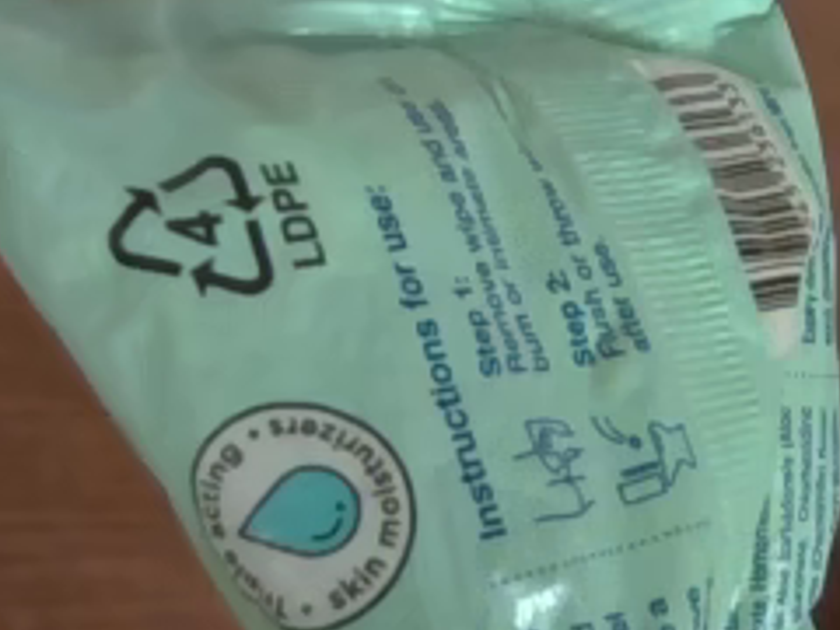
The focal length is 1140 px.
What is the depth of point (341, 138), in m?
0.078
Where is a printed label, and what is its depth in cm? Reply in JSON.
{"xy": [302, 498], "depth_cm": 7.0}
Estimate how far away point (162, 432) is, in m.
0.070
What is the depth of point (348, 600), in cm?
6.9
